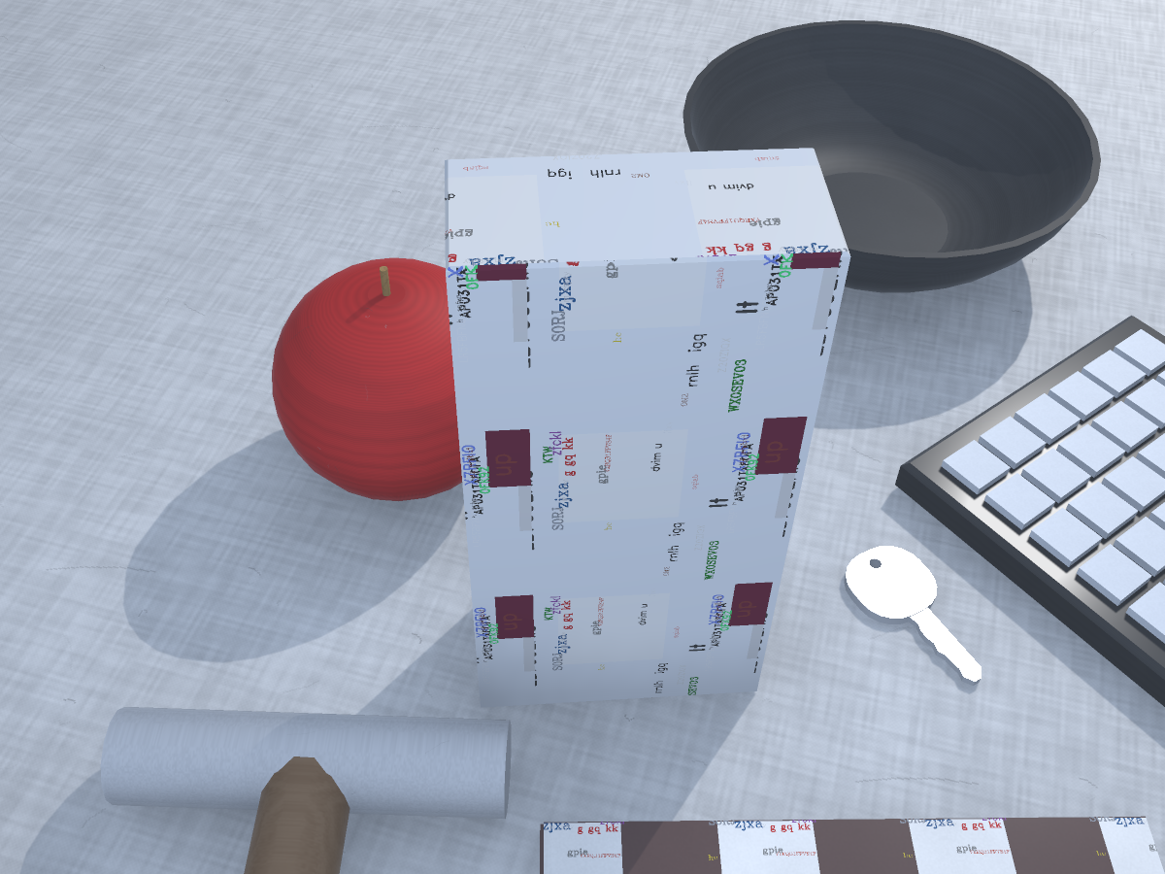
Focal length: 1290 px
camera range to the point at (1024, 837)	35 centimeters
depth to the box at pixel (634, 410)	30 centimeters
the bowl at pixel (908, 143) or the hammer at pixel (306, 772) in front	The hammer
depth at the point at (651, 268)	27 centimeters
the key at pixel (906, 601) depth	42 centimeters
